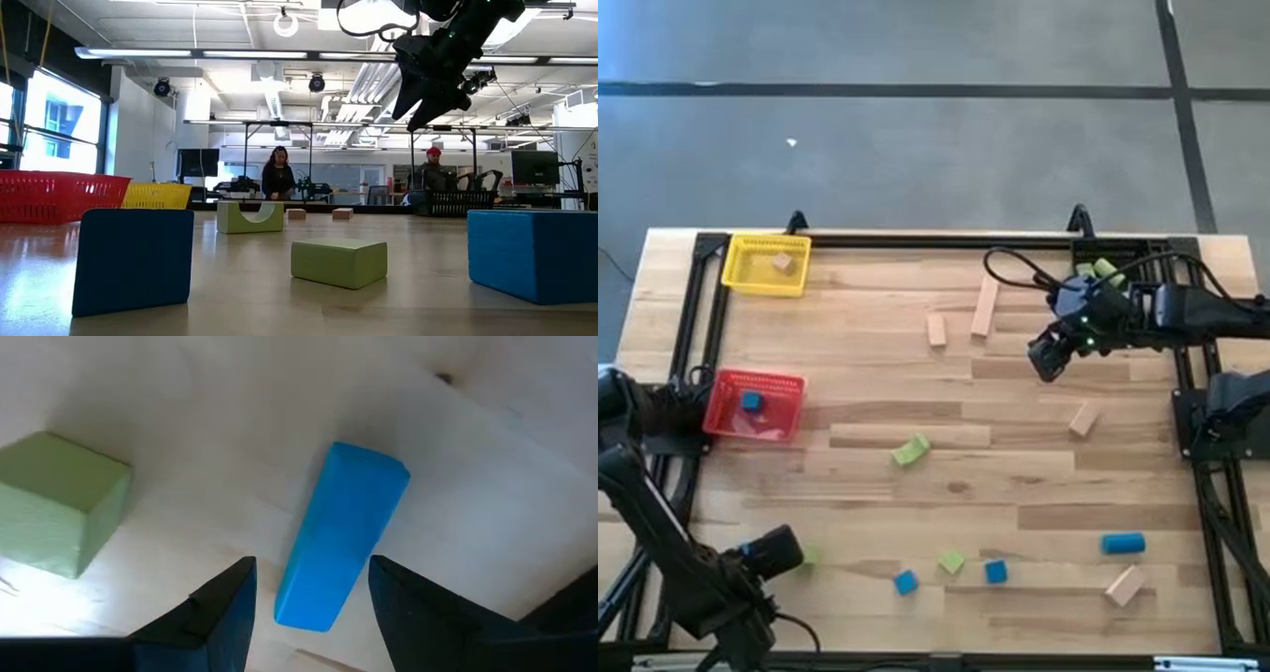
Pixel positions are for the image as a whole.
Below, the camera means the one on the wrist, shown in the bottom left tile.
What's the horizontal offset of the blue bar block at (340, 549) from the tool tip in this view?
right: 0.8 cm
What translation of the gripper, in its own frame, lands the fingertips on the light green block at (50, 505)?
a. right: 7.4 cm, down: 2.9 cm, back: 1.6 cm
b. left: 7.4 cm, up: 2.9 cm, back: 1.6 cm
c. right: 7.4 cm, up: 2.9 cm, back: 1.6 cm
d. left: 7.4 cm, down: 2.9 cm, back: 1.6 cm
b
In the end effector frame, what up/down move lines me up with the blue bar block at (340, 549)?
up: 0.6 cm
